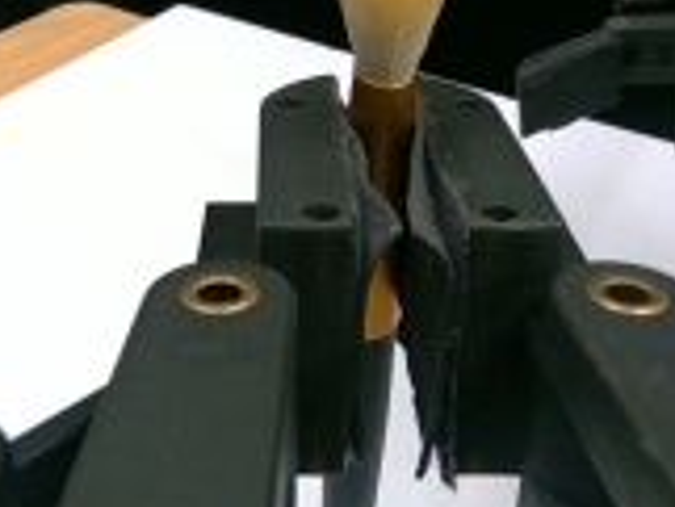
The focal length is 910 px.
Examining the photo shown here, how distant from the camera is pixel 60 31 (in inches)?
25.21

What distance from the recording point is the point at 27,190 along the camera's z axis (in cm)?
45.0

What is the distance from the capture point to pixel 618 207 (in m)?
0.484

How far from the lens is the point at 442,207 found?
0.092 m

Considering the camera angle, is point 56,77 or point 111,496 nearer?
point 111,496

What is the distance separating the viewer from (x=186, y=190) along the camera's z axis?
0.463m

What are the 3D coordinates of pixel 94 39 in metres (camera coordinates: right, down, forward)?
(-0.174, -0.153, 0.636)

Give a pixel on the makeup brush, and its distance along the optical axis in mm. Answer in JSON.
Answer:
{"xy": [387, 6], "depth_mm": 98}

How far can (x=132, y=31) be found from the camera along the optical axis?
0.609 m

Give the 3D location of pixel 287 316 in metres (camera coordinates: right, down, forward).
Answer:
(-0.004, 0.005, 0.073)

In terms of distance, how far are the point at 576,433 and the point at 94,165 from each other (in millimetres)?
426

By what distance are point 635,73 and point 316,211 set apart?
241mm

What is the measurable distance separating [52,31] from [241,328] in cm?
62.4

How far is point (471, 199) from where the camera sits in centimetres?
8.6

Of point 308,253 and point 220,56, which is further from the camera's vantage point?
point 220,56

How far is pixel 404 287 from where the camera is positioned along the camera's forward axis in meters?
0.100

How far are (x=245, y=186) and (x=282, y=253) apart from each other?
1.289ft

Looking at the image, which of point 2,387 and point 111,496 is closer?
point 111,496
